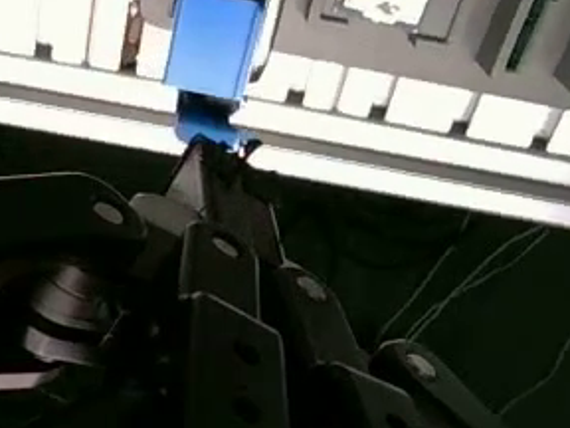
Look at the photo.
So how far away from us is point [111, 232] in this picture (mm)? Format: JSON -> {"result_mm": 110}
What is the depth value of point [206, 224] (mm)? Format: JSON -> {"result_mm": 125}
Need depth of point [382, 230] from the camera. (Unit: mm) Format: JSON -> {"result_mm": 1389}
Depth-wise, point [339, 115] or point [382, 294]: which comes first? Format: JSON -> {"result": "point [339, 115]"}
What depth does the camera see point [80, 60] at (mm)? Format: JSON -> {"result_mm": 355}
